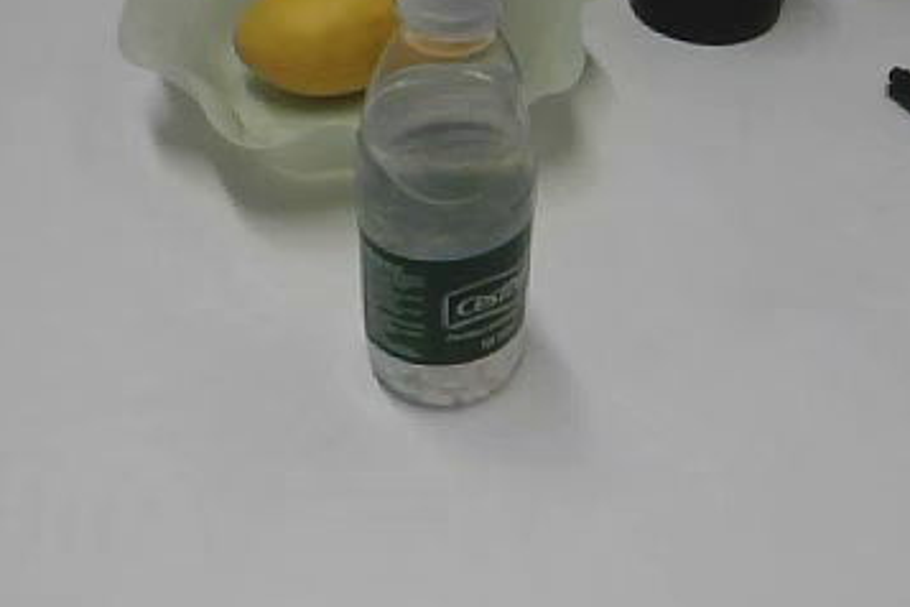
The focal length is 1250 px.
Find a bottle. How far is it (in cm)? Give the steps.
Location: (444, 202)
Edge pixels: (358, 165), (534, 165)
Size in the image = 534 - 358 = 176 px
Real size ≈ 5.3 cm
Distance from the camera = focal length × real size / size in the image = 1250 × 5.3 / 176 = 37.6 cm
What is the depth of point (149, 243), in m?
0.508
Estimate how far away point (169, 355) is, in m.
0.467
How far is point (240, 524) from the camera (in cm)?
41.6
